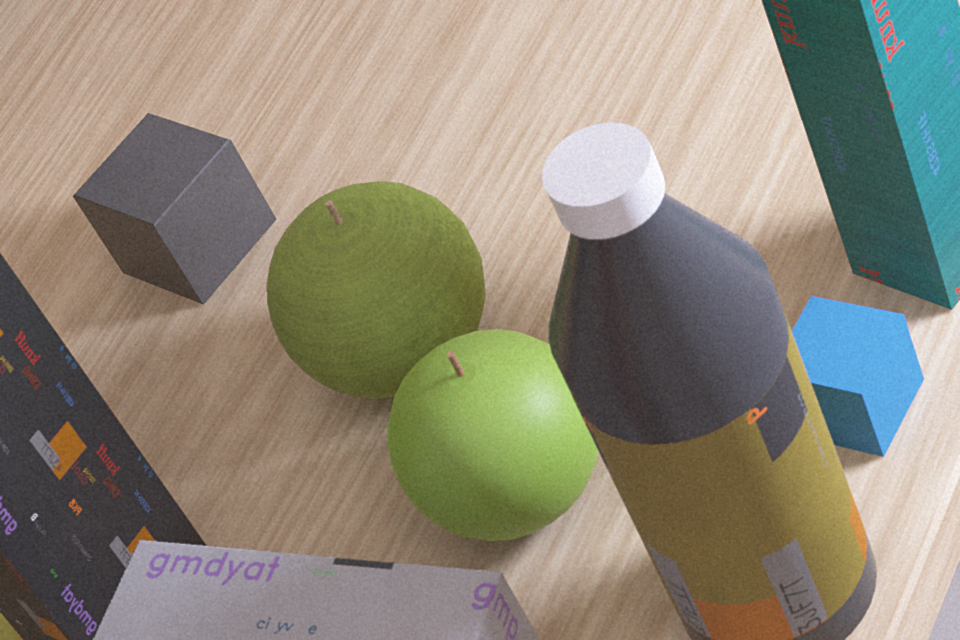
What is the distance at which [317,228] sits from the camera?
0.854 meters

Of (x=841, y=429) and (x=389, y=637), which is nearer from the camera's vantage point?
(x=389, y=637)

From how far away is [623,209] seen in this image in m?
0.635

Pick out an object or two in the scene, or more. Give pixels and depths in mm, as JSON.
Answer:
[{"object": "cube", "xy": [859, 371], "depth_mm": 782}]

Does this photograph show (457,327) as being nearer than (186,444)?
Yes

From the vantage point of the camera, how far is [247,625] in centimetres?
73.6

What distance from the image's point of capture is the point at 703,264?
657 millimetres

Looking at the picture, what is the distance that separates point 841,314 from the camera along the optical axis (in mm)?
800

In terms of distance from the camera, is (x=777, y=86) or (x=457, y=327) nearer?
(x=457, y=327)

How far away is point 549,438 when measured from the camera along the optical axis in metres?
0.787

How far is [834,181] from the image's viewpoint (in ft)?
2.677

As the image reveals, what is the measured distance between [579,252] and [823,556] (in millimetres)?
139

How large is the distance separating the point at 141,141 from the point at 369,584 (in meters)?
0.291

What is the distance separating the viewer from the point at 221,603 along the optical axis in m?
0.745

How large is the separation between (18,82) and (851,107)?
458mm

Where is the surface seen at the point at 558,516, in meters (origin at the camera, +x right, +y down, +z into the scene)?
(0.026, 0.065, 0.810)

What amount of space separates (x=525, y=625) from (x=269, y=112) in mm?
354

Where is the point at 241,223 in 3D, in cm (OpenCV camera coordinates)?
(-9.4, -3.8, 96.0)
